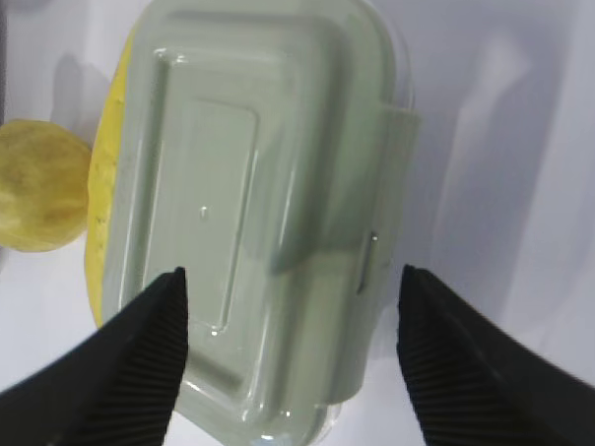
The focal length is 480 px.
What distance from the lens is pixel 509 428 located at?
6.6cm

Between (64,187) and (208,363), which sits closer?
(208,363)

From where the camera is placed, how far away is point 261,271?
0.14m

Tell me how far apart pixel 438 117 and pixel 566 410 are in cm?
12.2

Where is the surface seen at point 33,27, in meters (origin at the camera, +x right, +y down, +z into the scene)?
(-0.168, -0.125, 0.304)

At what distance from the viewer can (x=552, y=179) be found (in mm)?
153

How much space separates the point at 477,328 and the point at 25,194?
21.5 centimetres

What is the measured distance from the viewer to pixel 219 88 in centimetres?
14.5

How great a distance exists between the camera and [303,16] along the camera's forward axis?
128mm

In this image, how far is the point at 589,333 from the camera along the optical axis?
0.500 ft

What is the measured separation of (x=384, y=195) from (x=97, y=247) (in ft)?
0.47

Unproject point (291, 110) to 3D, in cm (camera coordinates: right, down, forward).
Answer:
(-0.2, -3.1, 13.0)

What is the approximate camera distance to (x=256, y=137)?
0.14 m

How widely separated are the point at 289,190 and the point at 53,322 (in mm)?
255

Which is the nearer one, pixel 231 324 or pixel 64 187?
pixel 231 324

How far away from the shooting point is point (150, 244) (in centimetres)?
16.8

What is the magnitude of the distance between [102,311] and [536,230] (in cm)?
15.7

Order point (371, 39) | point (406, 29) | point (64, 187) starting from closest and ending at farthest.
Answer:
point (371, 39), point (406, 29), point (64, 187)

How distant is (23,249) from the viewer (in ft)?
0.83

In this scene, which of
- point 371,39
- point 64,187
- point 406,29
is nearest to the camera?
point 371,39

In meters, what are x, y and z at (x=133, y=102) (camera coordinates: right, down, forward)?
(-0.057, -0.042, 0.167)

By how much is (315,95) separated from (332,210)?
31 millimetres

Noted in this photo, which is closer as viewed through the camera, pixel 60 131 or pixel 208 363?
pixel 208 363
